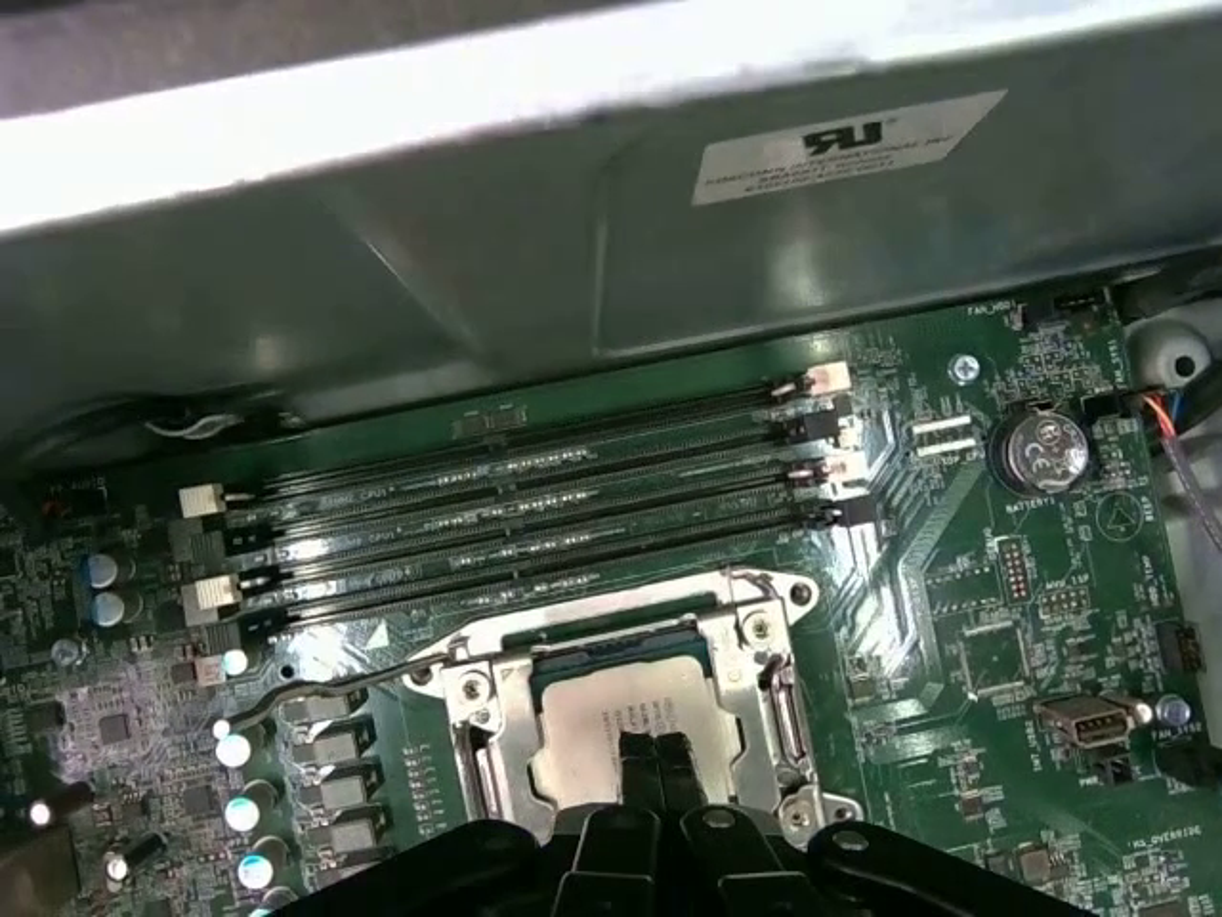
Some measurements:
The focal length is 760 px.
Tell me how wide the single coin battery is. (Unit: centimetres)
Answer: 2.3 centimetres.
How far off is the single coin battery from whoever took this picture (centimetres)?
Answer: 18.4 centimetres.
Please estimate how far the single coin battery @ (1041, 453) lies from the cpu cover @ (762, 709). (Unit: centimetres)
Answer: 9.3 centimetres.
